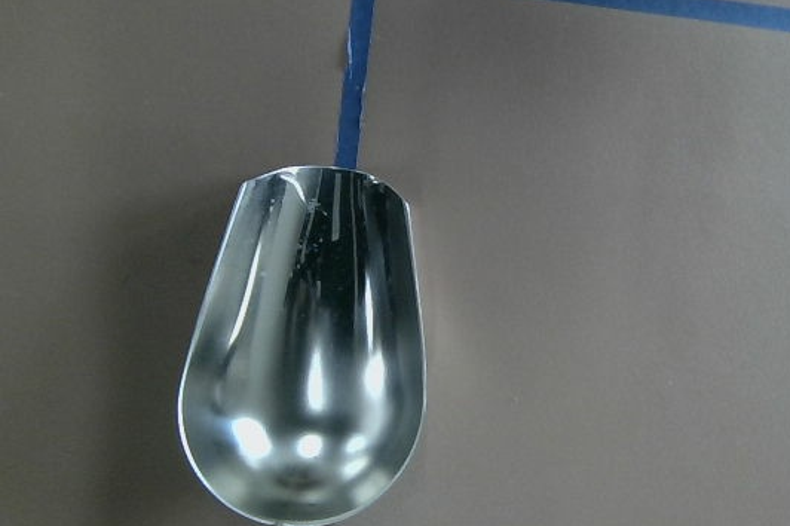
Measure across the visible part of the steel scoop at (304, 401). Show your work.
Real size ≈ 9.8 cm
Opposite edges: (185, 370), (417, 432)
Size in the image = √((417 - 185)² + (432 - 370)²) = 240 px
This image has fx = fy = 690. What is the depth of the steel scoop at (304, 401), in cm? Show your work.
Distance = focal length × real size / size in the image = 690 × 9.8 / 240 = 28.2 cm
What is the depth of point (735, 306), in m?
0.325
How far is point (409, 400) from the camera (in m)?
0.289
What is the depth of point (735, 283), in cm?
32.4
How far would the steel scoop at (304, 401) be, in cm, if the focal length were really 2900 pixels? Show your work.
Distance = focal length × real size / size in the image = 2900 × 9.8 / 240 = 118.4 cm
